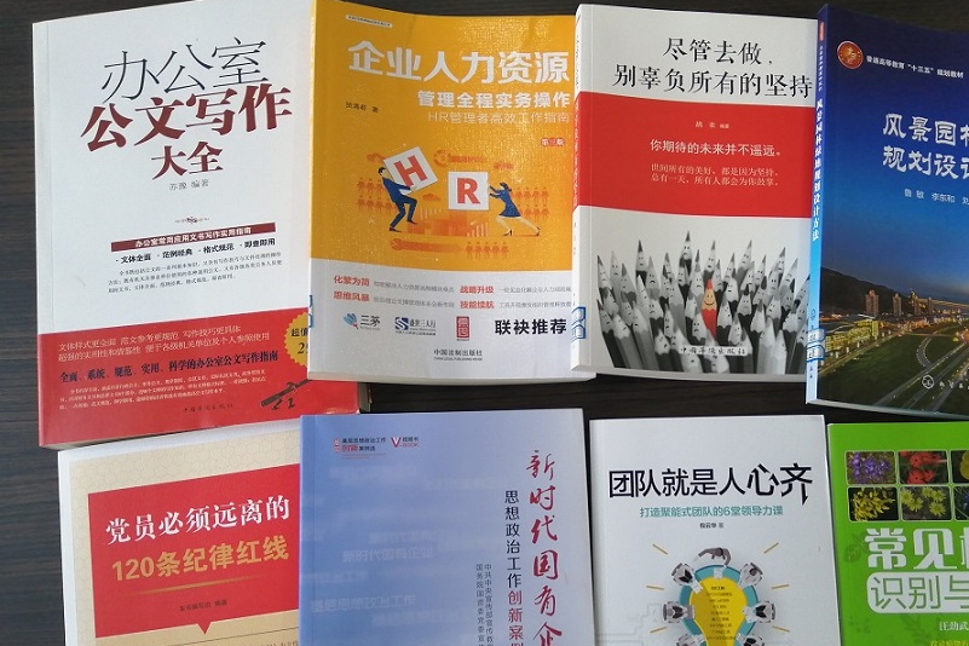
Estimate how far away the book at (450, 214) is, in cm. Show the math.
Endpoints: (450, 16), (450, 385)
Physical span: about 23.8 cm
Span in pixels = 385 - 16 = 369 px
Focal length: about 850 px
Depth = focal length * physical span / span in pixels = 850 * 23.8 / 369 = 54.8 cm
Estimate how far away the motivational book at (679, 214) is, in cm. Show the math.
Endpoints: (698, 13), (684, 377)
Physical span: about 23.6 cm
Span in pixels = sqrt((698 - 684)^2 + (377 - 13)^2) = 364 px
Depth = focal length * physical span / span in pixels = 850 * 23.6 / 364 = 55.1 cm
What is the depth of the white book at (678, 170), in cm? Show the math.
Endpoints: (695, 11), (683, 378)
Physical span: about 23.8 cm
Span in pixels = sqrt((695 - 683)^2 + (378 - 11)^2) = 367 px
Depth = focal length * physical span / span in pixels = 850 * 23.8 / 367 = 55.1 cm
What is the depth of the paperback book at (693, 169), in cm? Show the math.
Endpoints: (691, 11), (681, 379)
Physical span: about 23.9 cm
Span in pixels = sqrt((691 - 681)^2 + (379 - 11)^2) = 368 px
Depth = focal length * physical span / span in pixels = 850 * 23.9 / 368 = 55.2 cm
